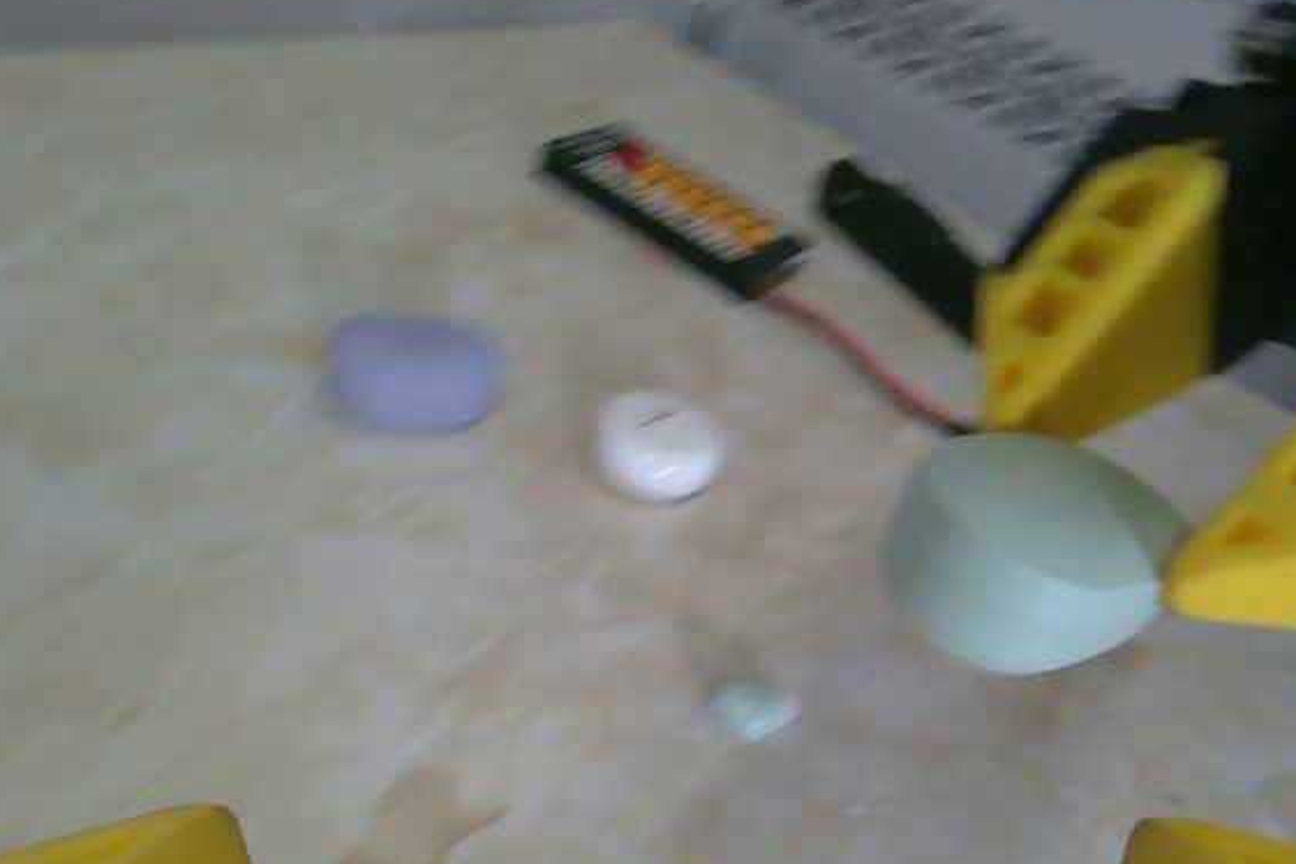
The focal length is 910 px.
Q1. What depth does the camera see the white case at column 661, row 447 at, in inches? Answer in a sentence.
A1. The range from the camera to the white case at column 661, row 447 is 13.1 inches.

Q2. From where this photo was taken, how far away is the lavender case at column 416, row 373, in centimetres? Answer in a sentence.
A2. The lavender case at column 416, row 373 lies at roughly 31.1 centimetres from the camera.

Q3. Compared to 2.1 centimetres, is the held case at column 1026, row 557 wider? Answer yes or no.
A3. yes

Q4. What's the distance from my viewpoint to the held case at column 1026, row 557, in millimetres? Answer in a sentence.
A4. In camera coordinates, the held case at column 1026, row 557 has a depth of 135 millimetres.

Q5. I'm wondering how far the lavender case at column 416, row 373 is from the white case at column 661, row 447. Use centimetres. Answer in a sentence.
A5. The distance from the white case at column 661, row 447 to the lavender case at column 416, row 373 is 8.9 centimetres.

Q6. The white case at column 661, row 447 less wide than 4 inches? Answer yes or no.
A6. yes

